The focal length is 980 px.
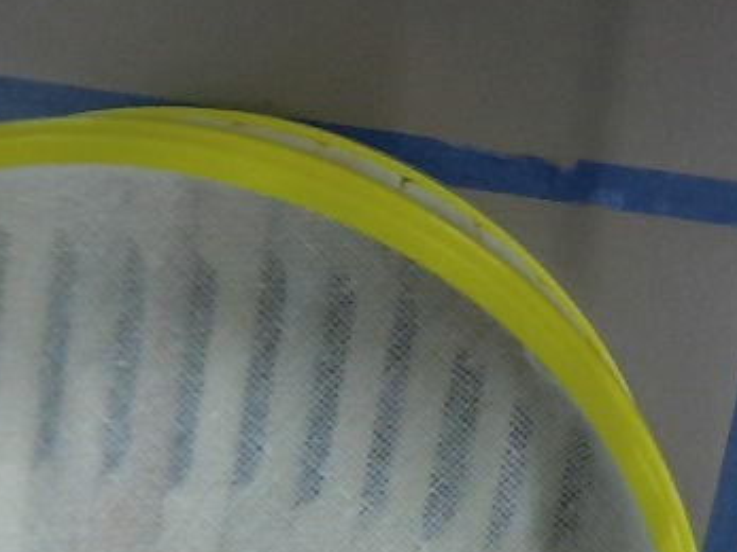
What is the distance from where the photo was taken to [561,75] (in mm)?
209

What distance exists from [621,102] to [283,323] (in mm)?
86

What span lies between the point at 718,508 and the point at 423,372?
0.082 metres

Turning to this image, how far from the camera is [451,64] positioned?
0.211m

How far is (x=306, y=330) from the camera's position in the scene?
20.4 centimetres

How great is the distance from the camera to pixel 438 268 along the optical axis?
0.166m

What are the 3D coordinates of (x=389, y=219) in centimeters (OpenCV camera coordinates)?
(0.4, -0.9, 16.5)

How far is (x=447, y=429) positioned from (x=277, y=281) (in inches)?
1.84

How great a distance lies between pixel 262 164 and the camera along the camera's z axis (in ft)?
0.549

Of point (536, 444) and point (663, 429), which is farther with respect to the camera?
point (663, 429)

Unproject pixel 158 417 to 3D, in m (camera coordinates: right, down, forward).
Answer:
(-0.044, 0.030, 0.210)

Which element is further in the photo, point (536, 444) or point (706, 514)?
point (706, 514)

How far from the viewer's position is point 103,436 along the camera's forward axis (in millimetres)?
211

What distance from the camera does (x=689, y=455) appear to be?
222 mm

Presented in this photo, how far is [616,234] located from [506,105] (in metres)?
0.037

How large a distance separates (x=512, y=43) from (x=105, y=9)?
8.6 cm

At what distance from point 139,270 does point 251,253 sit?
0.076ft

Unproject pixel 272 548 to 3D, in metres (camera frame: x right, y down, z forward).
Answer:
(-0.021, 0.060, 0.215)

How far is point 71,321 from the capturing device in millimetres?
205

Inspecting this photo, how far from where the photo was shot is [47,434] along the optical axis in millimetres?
211
